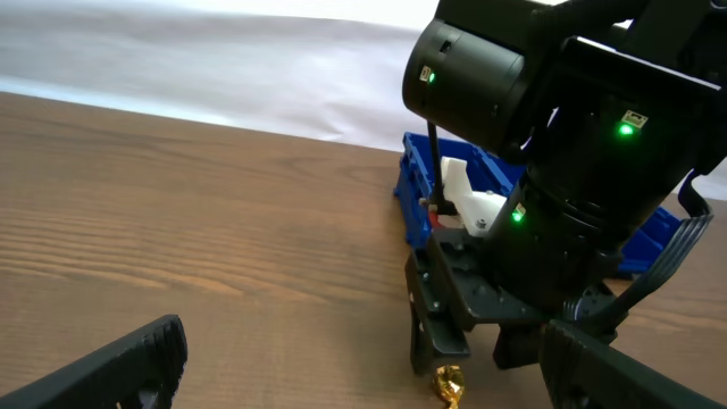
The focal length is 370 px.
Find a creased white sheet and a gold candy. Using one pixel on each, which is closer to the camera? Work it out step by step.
Creased white sheet: at (281, 66), depth ≈ 54.7 cm
Gold candy: at (448, 380), depth ≈ 26.5 cm
Depths: 26.5 < 54.7
Closer to the camera: gold candy
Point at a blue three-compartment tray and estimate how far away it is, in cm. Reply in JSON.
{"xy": [493, 175], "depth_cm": 41.8}
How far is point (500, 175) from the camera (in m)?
0.41
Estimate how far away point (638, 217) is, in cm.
15.2
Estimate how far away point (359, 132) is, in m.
0.60
